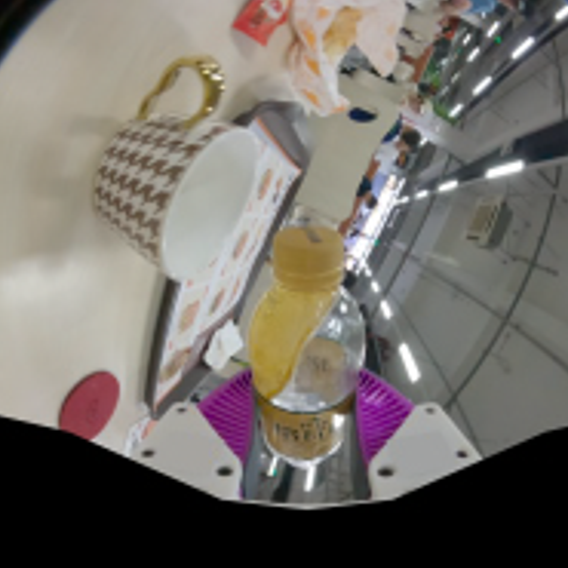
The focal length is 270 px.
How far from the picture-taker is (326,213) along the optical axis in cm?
62.1

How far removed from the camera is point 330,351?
0.320ft

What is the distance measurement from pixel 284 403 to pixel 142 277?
5.83 inches

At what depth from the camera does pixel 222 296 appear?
38.7 centimetres

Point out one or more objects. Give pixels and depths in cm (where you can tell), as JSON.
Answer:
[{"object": "table", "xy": [56, 108]}, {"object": "gold handle", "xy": [185, 84], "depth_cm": 11.3}, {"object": "bottle", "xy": [302, 323], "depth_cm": 9.4}, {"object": "small red disc", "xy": [87, 403]}, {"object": "mug", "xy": [167, 164], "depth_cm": 8.4}, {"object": "pale board", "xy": [247, 216]}]

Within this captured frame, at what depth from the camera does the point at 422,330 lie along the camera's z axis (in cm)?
517.9

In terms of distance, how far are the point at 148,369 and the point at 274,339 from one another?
237 mm

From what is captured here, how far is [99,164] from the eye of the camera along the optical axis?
96 millimetres

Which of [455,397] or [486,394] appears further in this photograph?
[455,397]

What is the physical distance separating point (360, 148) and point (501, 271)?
4.38 metres

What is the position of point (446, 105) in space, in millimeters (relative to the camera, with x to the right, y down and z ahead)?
(4224, -4692, 4905)

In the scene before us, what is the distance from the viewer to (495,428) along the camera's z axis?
84.86 inches

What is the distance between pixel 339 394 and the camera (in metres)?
0.10

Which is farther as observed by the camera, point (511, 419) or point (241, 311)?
point (511, 419)

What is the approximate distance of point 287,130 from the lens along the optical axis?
25.5 cm

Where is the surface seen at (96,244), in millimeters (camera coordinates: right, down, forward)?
(-108, -20, 124)

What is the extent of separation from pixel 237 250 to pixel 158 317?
0.15 meters

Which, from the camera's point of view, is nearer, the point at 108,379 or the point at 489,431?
the point at 108,379
